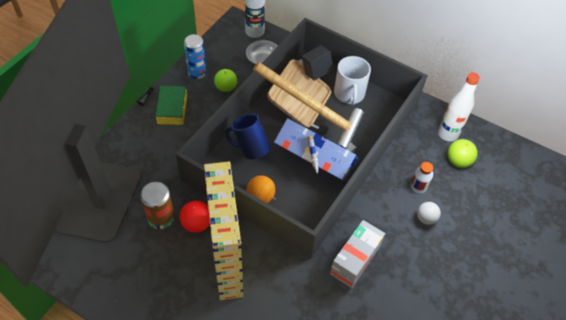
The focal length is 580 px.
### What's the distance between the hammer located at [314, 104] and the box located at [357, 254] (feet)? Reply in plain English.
Somewhere around 1.3 feet.

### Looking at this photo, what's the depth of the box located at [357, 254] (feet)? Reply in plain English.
The box located at [357, 254] sits about 4.4 feet away.

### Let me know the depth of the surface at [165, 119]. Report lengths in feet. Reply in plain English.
Estimated at 5.2 feet.

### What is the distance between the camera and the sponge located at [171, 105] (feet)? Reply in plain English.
Its depth is about 5.3 feet.

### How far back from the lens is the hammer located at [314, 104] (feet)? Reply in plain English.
4.8 feet, roughly.

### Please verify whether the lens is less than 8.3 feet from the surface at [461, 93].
yep

